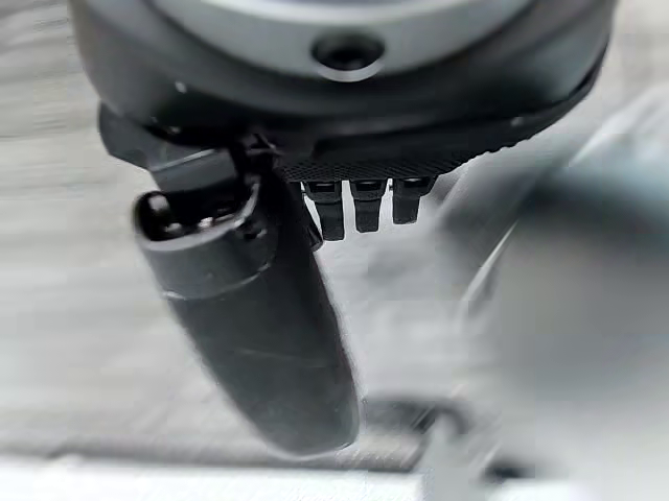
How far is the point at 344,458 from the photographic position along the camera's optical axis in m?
0.525

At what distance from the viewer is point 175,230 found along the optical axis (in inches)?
2.20

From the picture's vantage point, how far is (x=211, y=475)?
549 millimetres

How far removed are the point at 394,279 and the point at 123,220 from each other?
505mm

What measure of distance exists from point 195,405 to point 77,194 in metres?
0.453

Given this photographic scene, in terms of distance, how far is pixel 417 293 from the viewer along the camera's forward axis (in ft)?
1.701

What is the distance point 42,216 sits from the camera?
1.990ft

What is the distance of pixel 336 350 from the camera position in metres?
0.079

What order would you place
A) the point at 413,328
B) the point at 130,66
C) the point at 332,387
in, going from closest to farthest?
the point at 130,66
the point at 332,387
the point at 413,328

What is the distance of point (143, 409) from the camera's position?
57.1cm

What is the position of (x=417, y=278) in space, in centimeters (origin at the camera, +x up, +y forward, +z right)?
(-2.8, 51.9, 14.0)

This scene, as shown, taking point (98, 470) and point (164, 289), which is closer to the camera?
point (164, 289)

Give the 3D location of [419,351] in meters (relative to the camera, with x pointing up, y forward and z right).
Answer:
(-0.147, 0.516, 0.142)

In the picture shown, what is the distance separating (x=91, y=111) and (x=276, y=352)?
76.5cm

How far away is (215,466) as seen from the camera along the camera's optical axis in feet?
1.811

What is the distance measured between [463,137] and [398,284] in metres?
0.471

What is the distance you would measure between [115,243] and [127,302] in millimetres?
111

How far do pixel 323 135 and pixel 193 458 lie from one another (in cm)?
66.7

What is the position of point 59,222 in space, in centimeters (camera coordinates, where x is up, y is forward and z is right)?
(7.3, 60.3, -51.9)

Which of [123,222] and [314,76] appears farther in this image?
[123,222]

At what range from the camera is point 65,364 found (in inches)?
23.32

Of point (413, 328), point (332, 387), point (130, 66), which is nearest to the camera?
point (130, 66)

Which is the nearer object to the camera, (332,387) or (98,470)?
(332,387)
